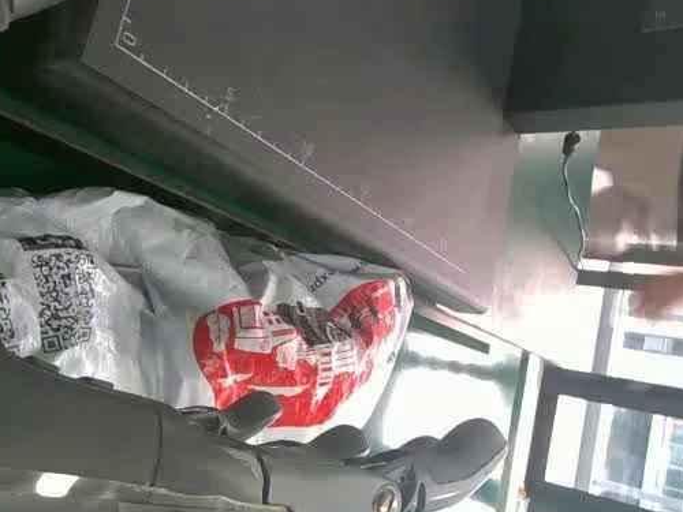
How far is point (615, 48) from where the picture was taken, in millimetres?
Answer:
About 421 millimetres.
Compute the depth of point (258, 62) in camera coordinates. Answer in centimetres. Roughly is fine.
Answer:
About 25 centimetres.
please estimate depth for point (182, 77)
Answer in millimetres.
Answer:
About 216 millimetres.
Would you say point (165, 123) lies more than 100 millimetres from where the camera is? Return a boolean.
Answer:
True
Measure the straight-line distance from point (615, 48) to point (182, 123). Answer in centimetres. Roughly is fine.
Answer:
About 34 centimetres.
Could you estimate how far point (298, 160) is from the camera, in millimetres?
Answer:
About 269 millimetres.
